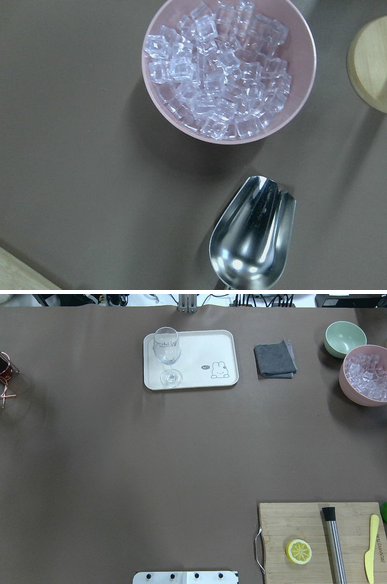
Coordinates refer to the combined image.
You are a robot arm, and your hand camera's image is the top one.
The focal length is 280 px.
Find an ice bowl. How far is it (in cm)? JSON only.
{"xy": [229, 67], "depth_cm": 36.6}
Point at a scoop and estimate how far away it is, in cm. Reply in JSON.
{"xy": [254, 235], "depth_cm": 36.4}
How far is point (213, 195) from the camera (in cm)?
39.8
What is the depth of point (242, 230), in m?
0.36
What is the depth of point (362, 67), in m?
0.40
